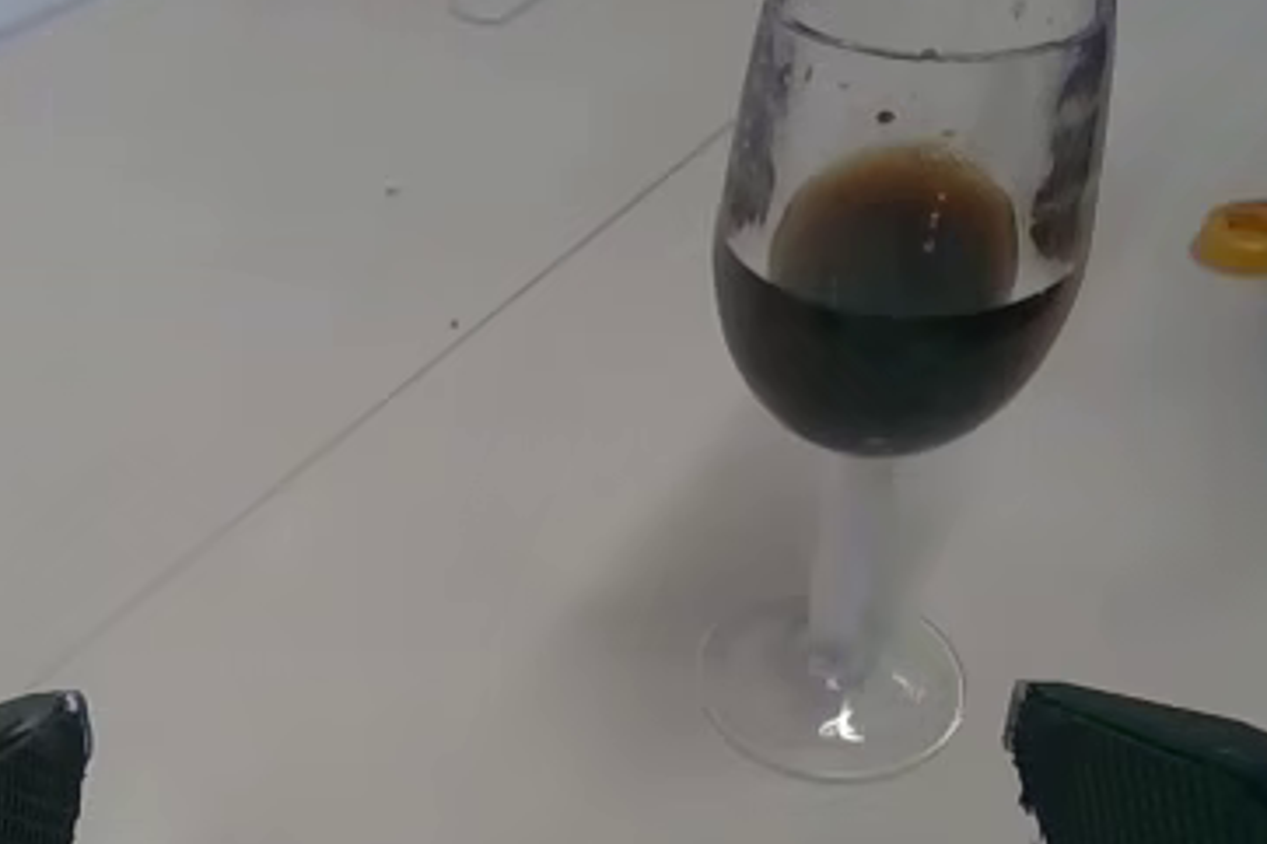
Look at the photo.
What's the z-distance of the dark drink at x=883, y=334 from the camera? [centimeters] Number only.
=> 25.3
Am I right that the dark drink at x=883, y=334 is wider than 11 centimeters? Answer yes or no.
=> no
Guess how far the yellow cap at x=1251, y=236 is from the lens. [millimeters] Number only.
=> 465
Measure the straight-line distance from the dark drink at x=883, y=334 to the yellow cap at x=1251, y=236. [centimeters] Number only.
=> 29.9
